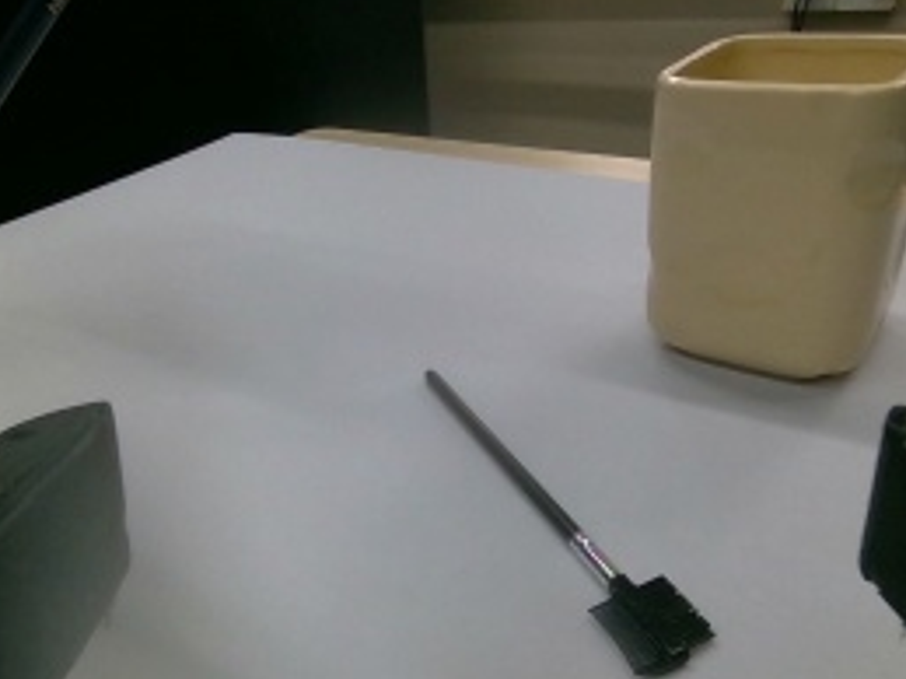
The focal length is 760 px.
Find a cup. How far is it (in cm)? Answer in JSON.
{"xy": [785, 204], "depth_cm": 25.0}
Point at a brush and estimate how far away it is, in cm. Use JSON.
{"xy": [540, 491], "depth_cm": 25.1}
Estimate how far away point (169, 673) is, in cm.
21.3
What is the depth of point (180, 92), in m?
1.061
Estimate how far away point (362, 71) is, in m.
1.336
